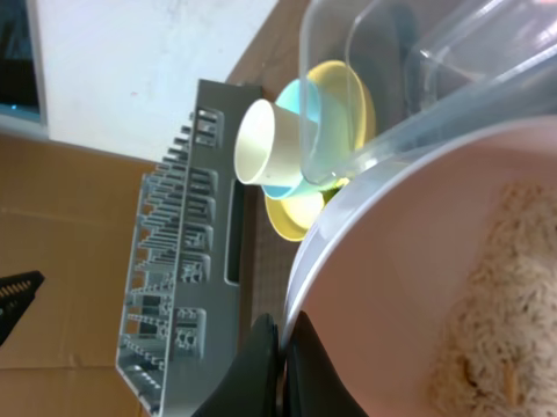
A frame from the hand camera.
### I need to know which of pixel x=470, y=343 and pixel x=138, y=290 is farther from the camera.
Pixel x=138, y=290

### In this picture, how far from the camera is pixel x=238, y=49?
71 centimeters

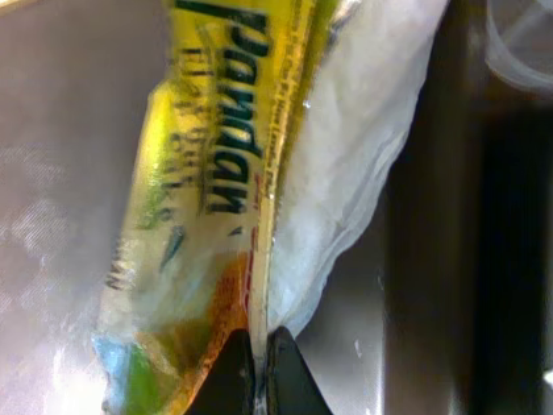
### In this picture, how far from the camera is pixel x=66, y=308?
10 centimeters

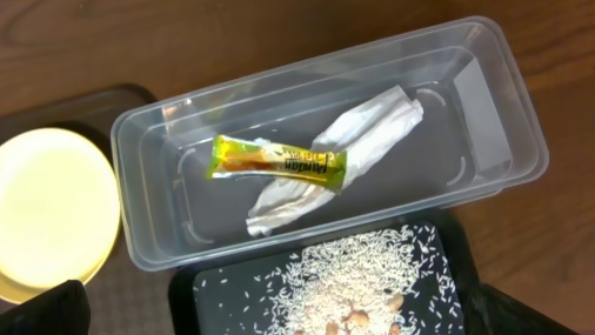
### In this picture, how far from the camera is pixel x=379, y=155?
37 centimeters

